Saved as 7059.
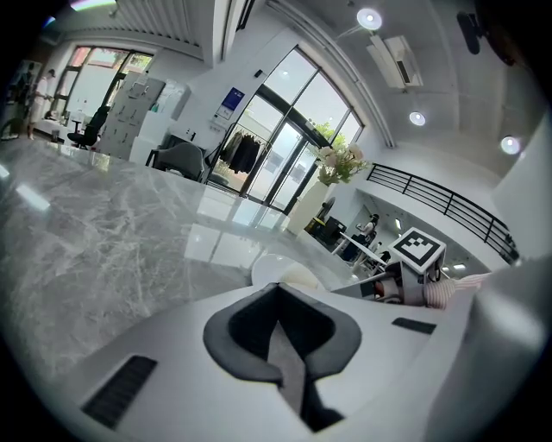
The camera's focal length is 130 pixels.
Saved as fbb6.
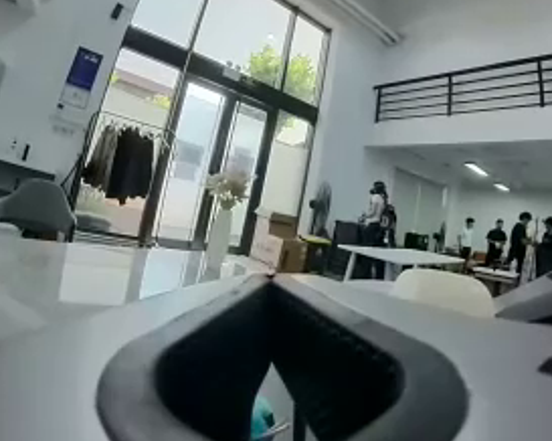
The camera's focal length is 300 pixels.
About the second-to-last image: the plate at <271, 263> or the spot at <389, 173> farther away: The spot at <389, 173>
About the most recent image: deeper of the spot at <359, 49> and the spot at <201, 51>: The spot at <359, 49>
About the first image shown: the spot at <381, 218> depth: 5.9 m
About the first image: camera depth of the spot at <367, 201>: 5.0 m
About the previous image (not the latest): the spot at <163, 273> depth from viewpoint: 0.1 m
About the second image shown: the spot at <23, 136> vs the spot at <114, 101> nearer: The spot at <23, 136>
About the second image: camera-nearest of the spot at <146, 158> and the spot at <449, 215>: The spot at <146, 158>
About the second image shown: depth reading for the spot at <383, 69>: 5.5 m
